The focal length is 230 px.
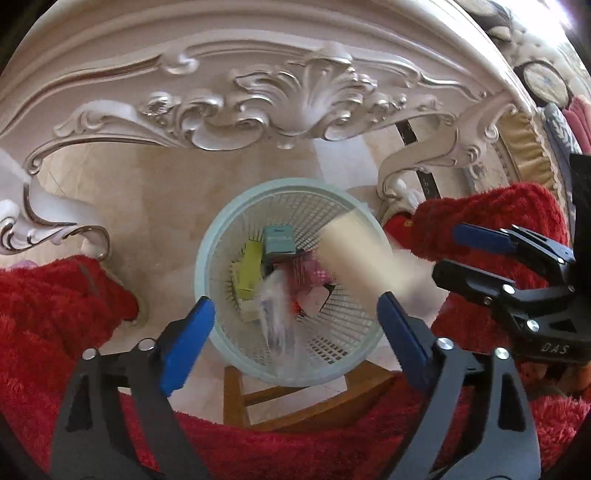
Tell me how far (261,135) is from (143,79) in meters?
0.119

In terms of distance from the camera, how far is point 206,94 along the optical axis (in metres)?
0.131

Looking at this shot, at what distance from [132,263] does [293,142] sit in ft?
1.349

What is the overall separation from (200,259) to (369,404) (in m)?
0.245

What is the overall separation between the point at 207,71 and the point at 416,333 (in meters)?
0.182

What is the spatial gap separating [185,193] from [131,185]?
0.478 ft

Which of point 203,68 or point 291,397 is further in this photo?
point 291,397

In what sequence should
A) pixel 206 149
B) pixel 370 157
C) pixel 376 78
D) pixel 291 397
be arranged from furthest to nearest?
pixel 370 157, pixel 291 397, pixel 206 149, pixel 376 78

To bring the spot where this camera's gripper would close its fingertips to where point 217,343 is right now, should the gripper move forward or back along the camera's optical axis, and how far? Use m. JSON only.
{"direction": "forward", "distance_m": 0.079}

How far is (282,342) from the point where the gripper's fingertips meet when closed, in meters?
0.201

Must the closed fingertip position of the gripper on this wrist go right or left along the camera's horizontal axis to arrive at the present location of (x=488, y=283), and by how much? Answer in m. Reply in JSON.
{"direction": "right", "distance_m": 0.101}

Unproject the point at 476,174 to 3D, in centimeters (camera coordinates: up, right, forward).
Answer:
(24.4, 68.5, 62.7)

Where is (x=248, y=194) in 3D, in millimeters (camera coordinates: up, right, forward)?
(51, -53, 252)

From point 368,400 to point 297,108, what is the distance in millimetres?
300

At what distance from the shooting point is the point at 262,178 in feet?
1.677

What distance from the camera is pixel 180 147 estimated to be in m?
0.180

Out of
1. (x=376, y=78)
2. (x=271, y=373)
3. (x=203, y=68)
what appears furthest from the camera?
(x=271, y=373)

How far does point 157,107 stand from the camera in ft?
0.406

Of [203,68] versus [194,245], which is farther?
[194,245]

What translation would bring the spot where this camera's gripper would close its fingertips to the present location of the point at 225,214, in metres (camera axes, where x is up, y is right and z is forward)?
(0.062, -0.075, 0.109)

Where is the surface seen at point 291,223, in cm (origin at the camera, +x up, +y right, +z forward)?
(2.6, -0.6, 36.5)

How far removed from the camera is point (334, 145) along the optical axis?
1.953 feet

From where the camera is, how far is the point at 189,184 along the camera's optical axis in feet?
1.508

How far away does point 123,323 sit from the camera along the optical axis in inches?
14.16

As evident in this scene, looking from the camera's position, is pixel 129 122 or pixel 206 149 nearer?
pixel 129 122

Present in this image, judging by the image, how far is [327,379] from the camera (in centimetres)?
23.0

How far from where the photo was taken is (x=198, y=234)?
0.446 m
